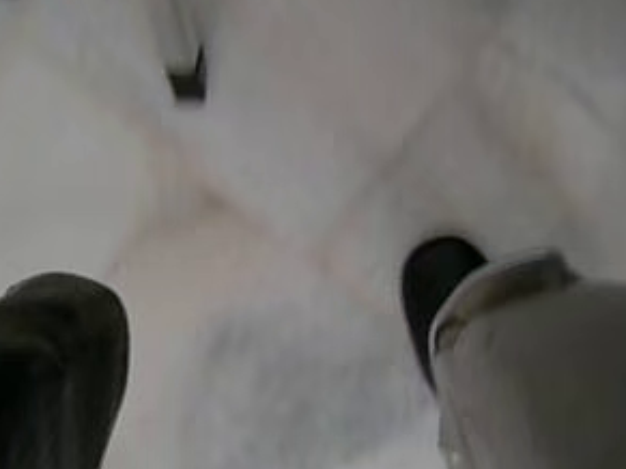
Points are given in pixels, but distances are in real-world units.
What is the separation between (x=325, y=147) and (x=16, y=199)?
0.225 meters

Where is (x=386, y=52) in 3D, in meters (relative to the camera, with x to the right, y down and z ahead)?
(0.050, -0.124, 0.599)

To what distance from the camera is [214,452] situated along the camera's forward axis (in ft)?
2.074

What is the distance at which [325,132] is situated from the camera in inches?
23.88

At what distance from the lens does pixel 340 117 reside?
23.82 inches

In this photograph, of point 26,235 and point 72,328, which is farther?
point 26,235

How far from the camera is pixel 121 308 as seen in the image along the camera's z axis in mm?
104

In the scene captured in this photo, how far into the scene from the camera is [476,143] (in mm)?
599

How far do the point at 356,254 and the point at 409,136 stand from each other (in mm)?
90

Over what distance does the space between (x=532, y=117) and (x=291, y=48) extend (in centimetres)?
17.1

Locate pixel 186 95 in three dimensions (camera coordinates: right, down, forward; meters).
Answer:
(-0.087, -0.095, 0.605)

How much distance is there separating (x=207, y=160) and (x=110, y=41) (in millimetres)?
105

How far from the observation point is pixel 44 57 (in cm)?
61.8

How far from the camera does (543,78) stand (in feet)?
1.942

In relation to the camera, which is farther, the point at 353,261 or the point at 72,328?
the point at 353,261

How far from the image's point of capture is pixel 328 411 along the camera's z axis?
62.2cm

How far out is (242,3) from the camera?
0.604m

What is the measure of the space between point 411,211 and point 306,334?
0.114 m

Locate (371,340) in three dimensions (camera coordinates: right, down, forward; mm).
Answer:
(41, 76, 615)

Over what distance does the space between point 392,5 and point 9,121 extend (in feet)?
0.920
